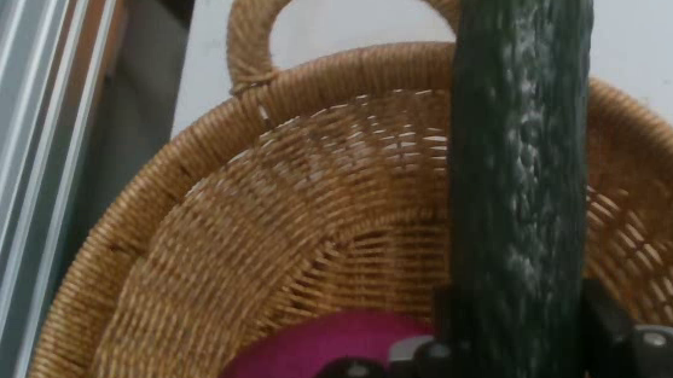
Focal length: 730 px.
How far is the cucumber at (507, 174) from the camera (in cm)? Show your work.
True size ≈ 3.2 cm
Edges: (450, 173), (587, 176)
Size in pixels = sqrt((587 - 450)^2 + (176 - 173)^2) = 137 px
Depth = focal length * true size / size in pixels = 730 * 3.2 / 137 = 17.1 cm
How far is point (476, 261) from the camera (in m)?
0.164
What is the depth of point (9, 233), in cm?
36.8
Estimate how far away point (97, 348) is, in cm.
29.2
